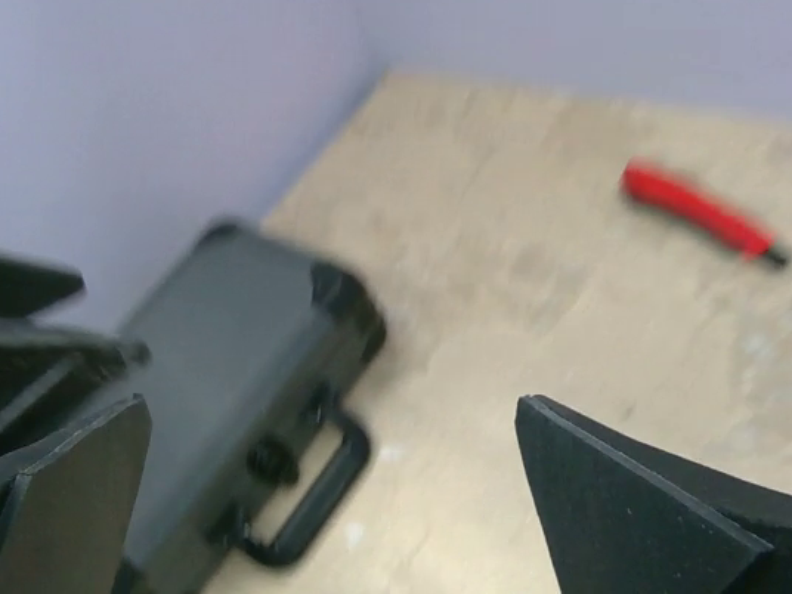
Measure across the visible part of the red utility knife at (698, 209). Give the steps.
Actual size ≈ 15.3 cm
Edges: (623, 171), (789, 256)
Size in pixels = √((789 - 623)² + (256 - 171)²) = 186 px
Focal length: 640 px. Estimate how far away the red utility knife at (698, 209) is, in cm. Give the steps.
Distance = focal length × actual size / size in pixels = 640 × 15.3 / 186 = 52.6 cm
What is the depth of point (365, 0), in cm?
83.3
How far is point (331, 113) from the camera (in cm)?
88.3
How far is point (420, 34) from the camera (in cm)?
82.1
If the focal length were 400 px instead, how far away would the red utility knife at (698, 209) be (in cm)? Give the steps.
Distance = focal length × actual size / size in pixels = 400 × 15.3 / 186 = 32.9 cm
